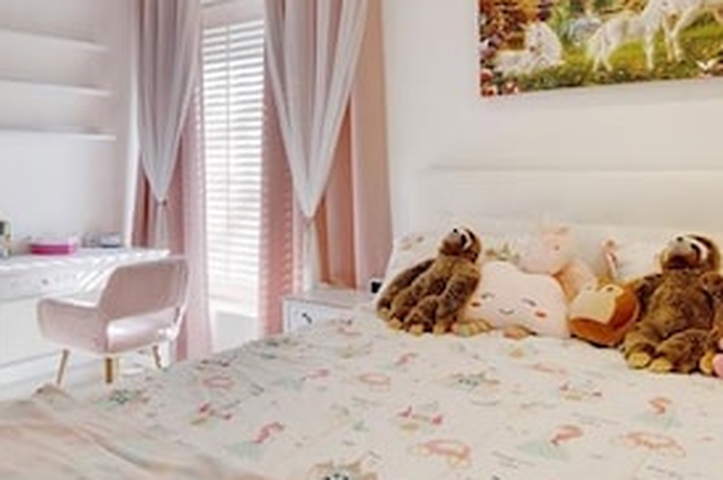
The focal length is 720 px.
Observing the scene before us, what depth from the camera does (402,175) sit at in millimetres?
3456

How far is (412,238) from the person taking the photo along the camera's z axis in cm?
305

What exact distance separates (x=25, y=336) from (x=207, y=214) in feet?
3.99

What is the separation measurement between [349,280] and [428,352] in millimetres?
1255

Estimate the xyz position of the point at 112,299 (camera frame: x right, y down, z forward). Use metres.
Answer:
(-1.08, 0.25, 3.03)

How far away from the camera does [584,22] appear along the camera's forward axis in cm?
290

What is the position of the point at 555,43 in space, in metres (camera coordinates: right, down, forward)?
(0.75, -0.80, 2.97)

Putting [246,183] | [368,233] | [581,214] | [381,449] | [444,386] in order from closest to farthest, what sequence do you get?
[381,449] → [444,386] → [581,214] → [368,233] → [246,183]

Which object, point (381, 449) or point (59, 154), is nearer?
point (381, 449)

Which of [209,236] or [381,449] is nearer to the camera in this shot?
[381,449]

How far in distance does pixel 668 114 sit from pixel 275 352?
170cm

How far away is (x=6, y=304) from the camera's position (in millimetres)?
3545

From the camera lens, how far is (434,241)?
3004mm

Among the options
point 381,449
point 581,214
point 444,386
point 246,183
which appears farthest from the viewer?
point 246,183

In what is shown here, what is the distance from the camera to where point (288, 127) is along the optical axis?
11.6 feet

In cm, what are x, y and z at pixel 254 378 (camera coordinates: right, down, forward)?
(-30, 36, 195)

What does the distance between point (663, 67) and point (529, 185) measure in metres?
0.64

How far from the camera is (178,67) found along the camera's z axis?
13.0 feet

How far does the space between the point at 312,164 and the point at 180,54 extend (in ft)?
3.72

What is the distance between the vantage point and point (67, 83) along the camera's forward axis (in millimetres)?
3896

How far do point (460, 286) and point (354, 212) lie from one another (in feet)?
3.12

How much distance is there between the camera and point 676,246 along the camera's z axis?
8.06 feet
